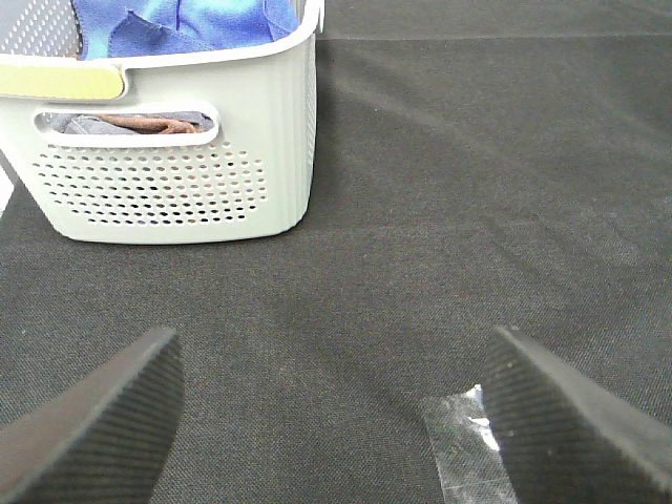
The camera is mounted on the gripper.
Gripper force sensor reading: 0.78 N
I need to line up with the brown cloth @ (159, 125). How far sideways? left: 138 mm
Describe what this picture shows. A light-coloured plastic basket holding cloths sits on a black fabric surface, with a piece of clear plastic lying near the gripper's fingers.
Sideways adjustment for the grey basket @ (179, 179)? left: 114 mm
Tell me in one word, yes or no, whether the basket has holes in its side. Yes
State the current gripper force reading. 0.78 N
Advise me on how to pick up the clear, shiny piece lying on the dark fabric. Pinch it gently by an edge, since it looks thin and flat.
